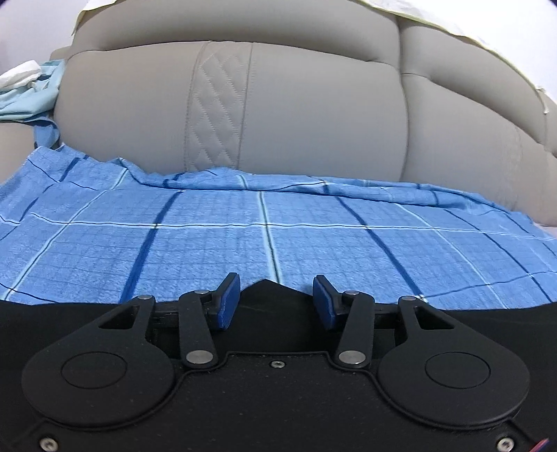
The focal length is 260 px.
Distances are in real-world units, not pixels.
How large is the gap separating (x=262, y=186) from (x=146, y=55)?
321 millimetres

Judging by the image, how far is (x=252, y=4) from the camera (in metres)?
0.344

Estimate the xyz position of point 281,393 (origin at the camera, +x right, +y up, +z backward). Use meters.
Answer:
(0.001, -0.037, -0.049)

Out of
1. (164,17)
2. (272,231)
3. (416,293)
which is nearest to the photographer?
(416,293)

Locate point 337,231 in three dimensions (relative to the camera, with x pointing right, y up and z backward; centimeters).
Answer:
(6.0, -0.6, -25.4)

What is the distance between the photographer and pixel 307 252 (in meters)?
0.212

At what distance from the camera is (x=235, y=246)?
21.1 cm

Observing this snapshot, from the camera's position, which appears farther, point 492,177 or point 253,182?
point 492,177

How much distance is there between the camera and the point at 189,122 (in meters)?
0.363

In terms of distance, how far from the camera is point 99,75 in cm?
33.3

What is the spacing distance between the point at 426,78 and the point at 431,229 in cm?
38.3

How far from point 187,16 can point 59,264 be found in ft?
1.459

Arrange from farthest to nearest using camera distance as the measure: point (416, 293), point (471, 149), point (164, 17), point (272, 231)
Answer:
1. point (471, 149)
2. point (164, 17)
3. point (272, 231)
4. point (416, 293)

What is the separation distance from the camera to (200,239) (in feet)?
0.710

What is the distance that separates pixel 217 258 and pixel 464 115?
1.942ft

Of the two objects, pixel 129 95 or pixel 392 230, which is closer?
pixel 392 230

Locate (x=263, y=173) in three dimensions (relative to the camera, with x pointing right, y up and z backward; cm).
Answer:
(-2.1, 7.9, -39.7)

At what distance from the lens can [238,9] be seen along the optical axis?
1.130ft

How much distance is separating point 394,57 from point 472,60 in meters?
0.252

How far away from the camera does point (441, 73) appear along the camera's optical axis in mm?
429

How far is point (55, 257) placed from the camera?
166 millimetres

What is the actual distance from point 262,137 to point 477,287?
0.347m

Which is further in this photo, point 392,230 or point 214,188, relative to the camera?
point 214,188
